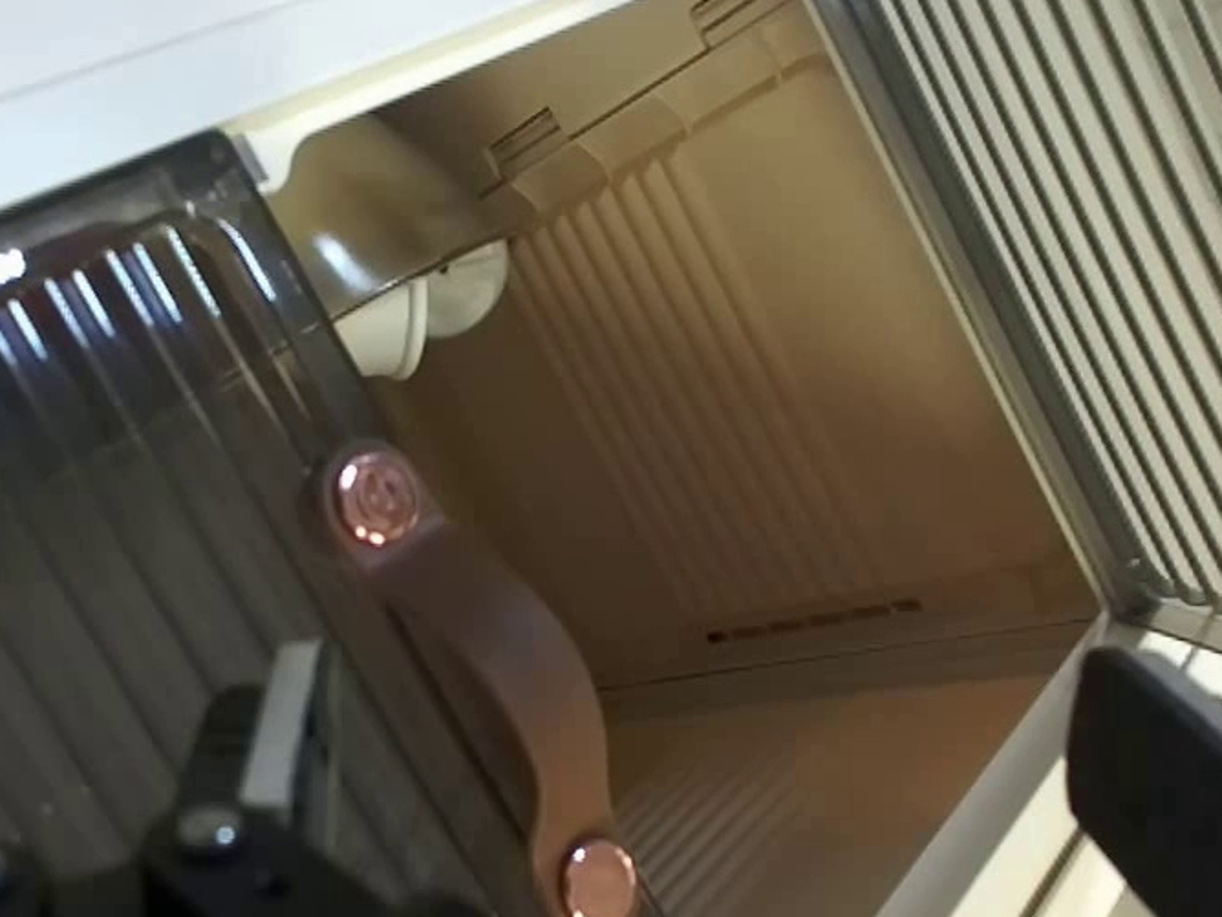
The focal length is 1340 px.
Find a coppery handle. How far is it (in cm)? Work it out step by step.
Pixel: (423, 568)
Edges: (364, 442), (637, 908)
Size in pixels = sqrt((637 - 364)**2 + (908 - 442)**2) = 540 px
Actual size ~ 9.3 cm
Distance from the camera = focal length * actual size / size in pixels = 1340 * 9.3 / 540 = 23.1 cm
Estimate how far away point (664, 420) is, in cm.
50.0
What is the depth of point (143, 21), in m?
0.219
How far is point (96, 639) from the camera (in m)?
0.198
